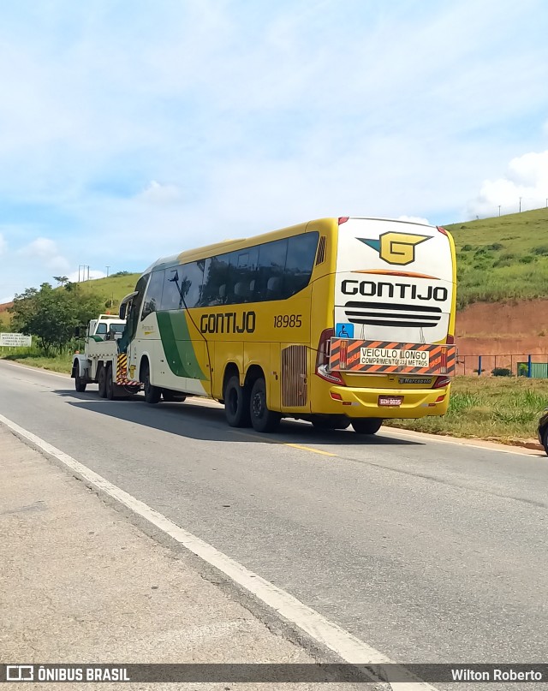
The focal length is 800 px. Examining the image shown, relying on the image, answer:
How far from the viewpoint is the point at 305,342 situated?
545 inches

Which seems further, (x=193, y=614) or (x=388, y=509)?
(x=388, y=509)

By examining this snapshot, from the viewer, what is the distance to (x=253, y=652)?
4176mm

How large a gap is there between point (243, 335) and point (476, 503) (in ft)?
27.5

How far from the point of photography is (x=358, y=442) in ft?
46.9

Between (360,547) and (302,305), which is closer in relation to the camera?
(360,547)

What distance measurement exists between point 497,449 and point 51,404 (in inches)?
510

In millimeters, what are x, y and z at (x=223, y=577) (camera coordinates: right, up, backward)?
(-352, -1603, -5508)

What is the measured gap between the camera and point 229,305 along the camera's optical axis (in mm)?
16781

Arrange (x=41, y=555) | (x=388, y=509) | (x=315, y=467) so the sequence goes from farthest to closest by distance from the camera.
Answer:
(x=315, y=467) → (x=388, y=509) → (x=41, y=555)

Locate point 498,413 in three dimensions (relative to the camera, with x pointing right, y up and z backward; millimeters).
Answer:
(4951, -1490, -17562)

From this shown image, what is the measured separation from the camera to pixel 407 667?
3.98 metres

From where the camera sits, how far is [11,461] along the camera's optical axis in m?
11.2

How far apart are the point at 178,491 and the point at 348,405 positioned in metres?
5.25

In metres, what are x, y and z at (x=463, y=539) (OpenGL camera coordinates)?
(1.58, -1.62, -6.64)

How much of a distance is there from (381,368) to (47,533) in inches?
310

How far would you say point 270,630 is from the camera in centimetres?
448

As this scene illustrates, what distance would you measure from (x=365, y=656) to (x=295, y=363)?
398 inches

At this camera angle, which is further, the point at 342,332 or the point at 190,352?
the point at 190,352

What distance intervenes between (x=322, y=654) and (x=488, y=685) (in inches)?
33.1

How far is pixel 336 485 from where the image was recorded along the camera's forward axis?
30.4 feet

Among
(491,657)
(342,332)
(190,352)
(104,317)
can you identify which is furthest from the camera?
(104,317)

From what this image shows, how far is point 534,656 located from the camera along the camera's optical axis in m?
4.13
